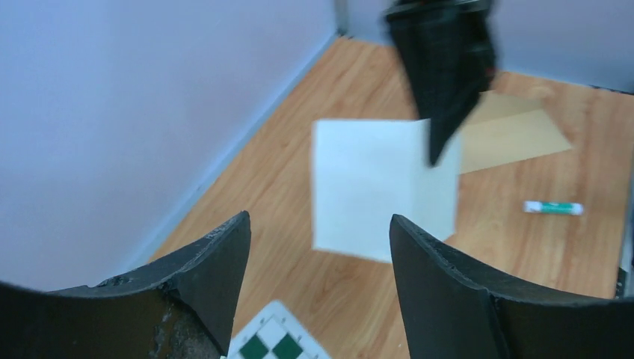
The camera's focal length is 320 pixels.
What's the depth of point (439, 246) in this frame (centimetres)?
10.6 cm

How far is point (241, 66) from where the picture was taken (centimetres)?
68.6 cm

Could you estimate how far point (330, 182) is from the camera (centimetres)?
30.1 cm

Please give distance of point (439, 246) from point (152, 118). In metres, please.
0.573 m

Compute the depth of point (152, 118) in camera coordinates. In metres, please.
0.554 m

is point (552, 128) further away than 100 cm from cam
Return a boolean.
False

